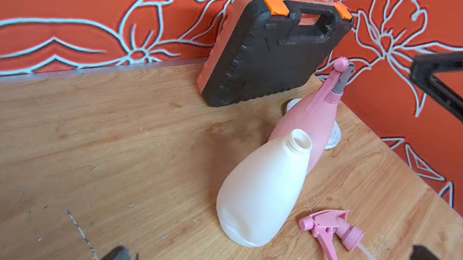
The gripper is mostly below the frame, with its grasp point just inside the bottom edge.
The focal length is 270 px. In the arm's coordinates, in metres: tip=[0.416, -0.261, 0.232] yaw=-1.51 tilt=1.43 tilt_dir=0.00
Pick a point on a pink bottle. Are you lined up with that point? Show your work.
Pink bottle: at (312, 116)
Going straight down, the gripper lands: below the image
Error right in the image ~ 0.094 m
Error up in the image ~ 0.235 m
Image right, in the arm's axes = (cos(yaw), sin(yaw)) = (cos(-1.51), sin(-1.51)) = (0.061, -0.998)
Image up, in the arm's axes = (-sin(yaw), cos(yaw)) = (0.998, 0.061)
Move = error right * image right + error up * image up = 0.094 * (0.061, -0.998) + 0.235 * (0.998, 0.061) = (0.240, -0.079) m
Goal = tip + move = (0.416, -0.261) + (0.240, -0.079) = (0.656, -0.340) m
Distance to move = sqrt(0.240**2 + (-0.079)**2) = 0.253 m
Lined up (within 0.02 m)? 0.253 >= 0.02, so no
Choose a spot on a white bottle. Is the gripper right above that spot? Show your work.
White bottle: at (261, 188)
Going straight down, the gripper lands: below the image
Error right in the image ~ 0.038 m
Error up in the image ~ 0.129 m
Image right, in the arm's axes = (cos(yaw), sin(yaw)) = (cos(-1.51), sin(-1.51)) = (0.061, -0.998)
Image up, in the arm's axes = (-sin(yaw), cos(yaw)) = (0.998, 0.061)
Move = error right * image right + error up * image up = 0.038 * (0.061, -0.998) + 0.129 * (0.998, 0.061) = (0.131, -0.030) m
Goal = tip + move = (0.416, -0.261) + (0.131, -0.030) = (0.547, -0.291) m
Distance to move = sqrt(0.131**2 + (-0.030)**2) = 0.134 m
Lined up (within 0.02 m)? 0.134 >= 0.02, so no
